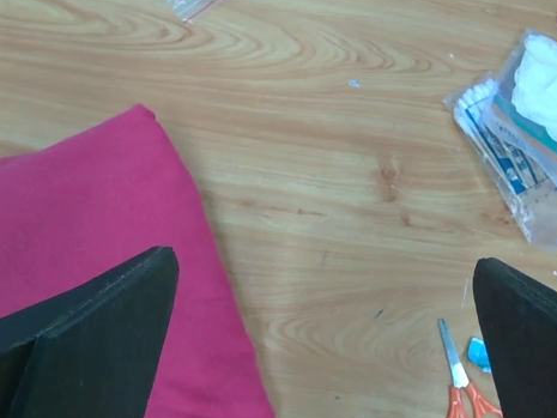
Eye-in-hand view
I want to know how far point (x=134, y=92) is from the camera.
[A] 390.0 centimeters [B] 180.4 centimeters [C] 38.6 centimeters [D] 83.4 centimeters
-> [C] 38.6 centimeters
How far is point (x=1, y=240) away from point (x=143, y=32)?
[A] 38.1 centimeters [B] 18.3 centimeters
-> [B] 18.3 centimeters
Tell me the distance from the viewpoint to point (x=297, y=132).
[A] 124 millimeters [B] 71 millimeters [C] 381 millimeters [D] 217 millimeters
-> [C] 381 millimeters
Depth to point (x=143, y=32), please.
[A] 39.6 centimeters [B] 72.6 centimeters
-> [A] 39.6 centimeters
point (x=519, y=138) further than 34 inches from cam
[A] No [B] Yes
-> [A] No
